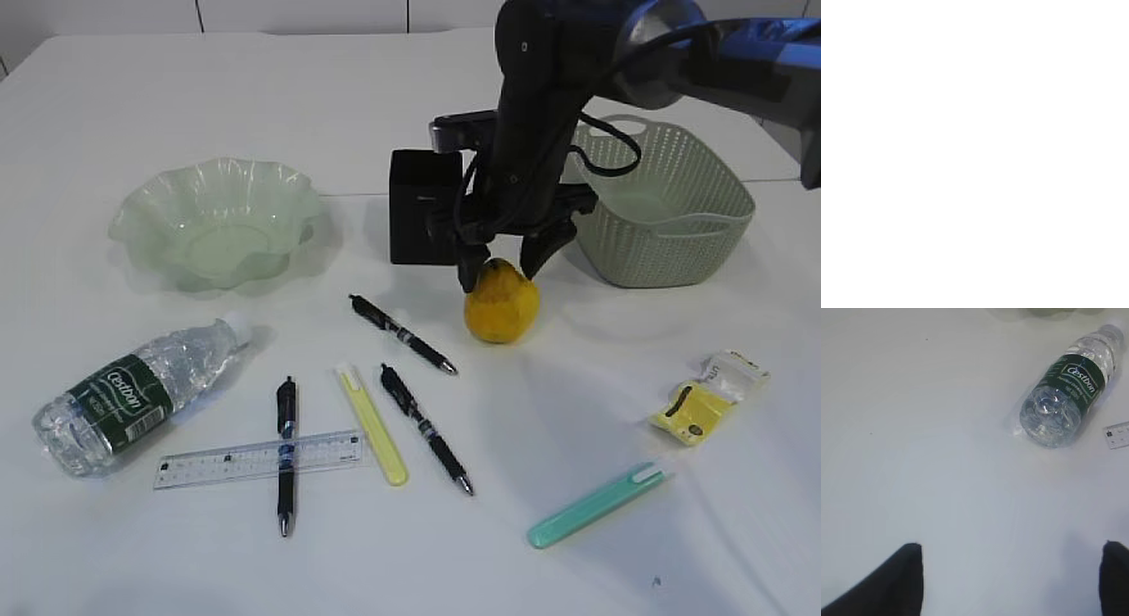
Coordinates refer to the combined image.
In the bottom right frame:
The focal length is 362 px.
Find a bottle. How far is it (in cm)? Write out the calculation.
Pixel: (1070, 385)
Edges: (1050, 366), (1099, 398)
Span in the image = √((1099 − 1050)² + (398 − 366)²) = 59 px
Actual span ≈ 6.3 cm
Distance = focal length × actual span ÷ span in the image = 362 × 6.3 ÷ 59 = 38.7 cm
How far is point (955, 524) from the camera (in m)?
0.35
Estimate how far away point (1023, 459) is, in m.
0.39
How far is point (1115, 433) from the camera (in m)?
0.40
